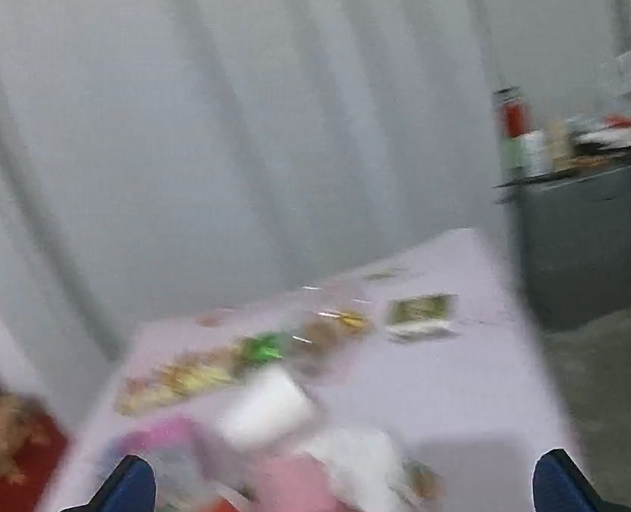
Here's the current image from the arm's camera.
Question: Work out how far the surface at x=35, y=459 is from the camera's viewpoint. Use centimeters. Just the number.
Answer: 108

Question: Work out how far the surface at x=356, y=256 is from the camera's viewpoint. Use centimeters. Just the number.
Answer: 122

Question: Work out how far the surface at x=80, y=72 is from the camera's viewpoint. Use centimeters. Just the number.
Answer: 102

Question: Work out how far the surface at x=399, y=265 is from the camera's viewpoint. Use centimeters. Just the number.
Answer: 71

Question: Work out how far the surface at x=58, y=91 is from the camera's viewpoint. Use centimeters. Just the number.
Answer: 104

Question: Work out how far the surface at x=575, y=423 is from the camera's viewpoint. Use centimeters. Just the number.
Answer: 83

